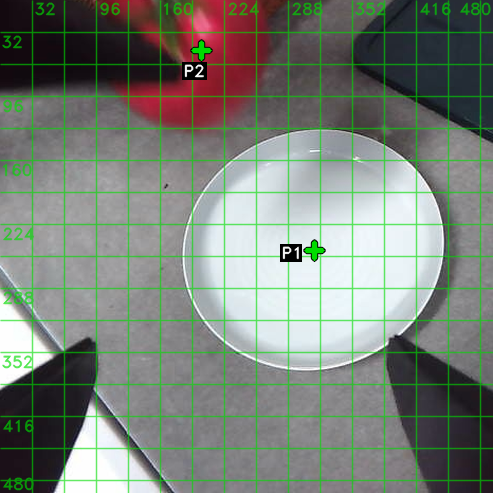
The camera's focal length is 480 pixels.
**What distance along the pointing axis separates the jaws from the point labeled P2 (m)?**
Moving straight along its axis, the tool tip reaches the level of the point labeled P2 after 0.096 m.

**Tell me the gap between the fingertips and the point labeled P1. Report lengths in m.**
The point labeled P1 sits 0.235 m from the gripper's fingertips.

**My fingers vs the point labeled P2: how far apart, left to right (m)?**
I need to move sideways to line up with the point labeled P2, and the move is 0.017 m left.

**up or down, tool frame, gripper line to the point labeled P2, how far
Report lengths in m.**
The tool-frame vertical offset from the gripper line to the point labeled P2 comes out to 0.073 m up.

